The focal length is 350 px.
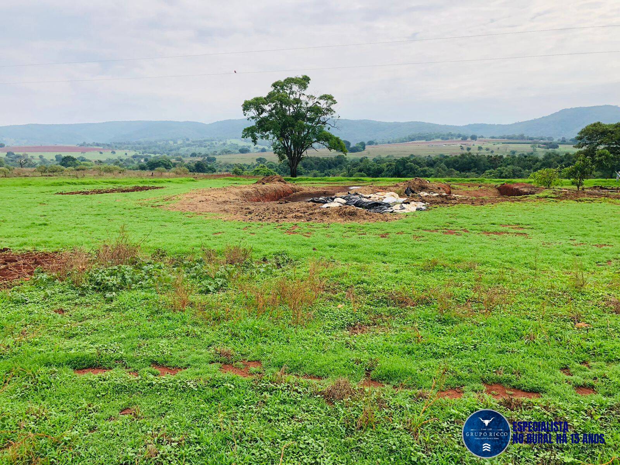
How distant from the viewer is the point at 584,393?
166 inches

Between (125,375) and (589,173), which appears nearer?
(125,375)

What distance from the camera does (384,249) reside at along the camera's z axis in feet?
34.9

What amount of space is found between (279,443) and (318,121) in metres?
39.9

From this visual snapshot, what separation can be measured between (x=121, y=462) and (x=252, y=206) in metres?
17.7

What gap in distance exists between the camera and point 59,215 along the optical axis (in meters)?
16.1

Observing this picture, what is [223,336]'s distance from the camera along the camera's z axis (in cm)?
565

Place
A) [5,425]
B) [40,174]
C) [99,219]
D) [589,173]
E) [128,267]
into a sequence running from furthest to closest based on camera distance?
[40,174] → [589,173] → [99,219] → [128,267] → [5,425]

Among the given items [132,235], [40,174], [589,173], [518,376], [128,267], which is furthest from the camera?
[40,174]

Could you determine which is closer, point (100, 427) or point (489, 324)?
point (100, 427)

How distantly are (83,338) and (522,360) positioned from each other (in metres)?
6.57

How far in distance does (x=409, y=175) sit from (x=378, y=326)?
165 feet

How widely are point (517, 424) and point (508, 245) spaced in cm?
844

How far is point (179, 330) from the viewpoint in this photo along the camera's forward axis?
582cm

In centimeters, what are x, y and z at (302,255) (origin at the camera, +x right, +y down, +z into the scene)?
(-22, 68, 1006)

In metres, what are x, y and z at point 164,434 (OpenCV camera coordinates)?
(-1.51, 2.10, 3.62)

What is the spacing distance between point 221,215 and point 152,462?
590 inches

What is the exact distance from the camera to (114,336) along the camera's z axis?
18.2 ft

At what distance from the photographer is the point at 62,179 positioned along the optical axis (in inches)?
1265

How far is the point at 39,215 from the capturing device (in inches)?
632

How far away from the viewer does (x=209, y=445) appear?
138 inches

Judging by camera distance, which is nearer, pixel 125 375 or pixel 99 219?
pixel 125 375

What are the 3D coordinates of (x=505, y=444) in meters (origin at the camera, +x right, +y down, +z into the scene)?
(1.78, 1.92, 3.16)
